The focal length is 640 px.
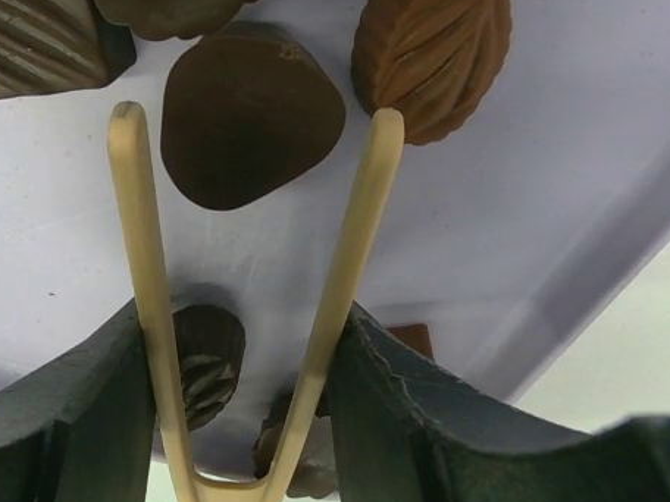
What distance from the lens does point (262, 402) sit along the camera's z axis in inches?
6.90

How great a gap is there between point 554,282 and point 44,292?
4.80 inches

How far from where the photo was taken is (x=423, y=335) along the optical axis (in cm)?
16.3

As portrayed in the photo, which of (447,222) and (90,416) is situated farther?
(447,222)

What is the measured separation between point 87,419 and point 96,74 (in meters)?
0.057

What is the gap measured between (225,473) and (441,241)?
8.8cm

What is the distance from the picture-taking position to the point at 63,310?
0.149 meters

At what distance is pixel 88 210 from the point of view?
0.133m

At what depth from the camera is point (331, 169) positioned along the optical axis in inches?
5.30

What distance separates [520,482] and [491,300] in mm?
117

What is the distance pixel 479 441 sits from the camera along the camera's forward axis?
0.225 ft

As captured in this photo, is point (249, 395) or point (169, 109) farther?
point (249, 395)

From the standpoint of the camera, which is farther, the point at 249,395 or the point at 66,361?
the point at 249,395

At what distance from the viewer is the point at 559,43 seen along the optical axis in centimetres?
12.4

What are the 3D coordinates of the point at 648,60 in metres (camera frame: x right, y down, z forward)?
(0.059, -0.037, 0.129)

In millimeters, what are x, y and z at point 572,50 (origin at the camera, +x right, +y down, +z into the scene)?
(44, -38, 126)

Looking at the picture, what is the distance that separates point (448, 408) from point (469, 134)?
0.068 m

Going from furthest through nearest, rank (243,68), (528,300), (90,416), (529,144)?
(528,300) > (529,144) > (243,68) > (90,416)

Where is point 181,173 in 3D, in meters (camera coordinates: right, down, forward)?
(-0.027, -0.014, 0.109)

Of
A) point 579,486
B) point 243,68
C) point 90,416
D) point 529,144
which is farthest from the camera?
point 529,144

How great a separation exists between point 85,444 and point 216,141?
0.056 meters

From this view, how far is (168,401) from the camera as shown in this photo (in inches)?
4.88

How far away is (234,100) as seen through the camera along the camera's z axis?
103 millimetres
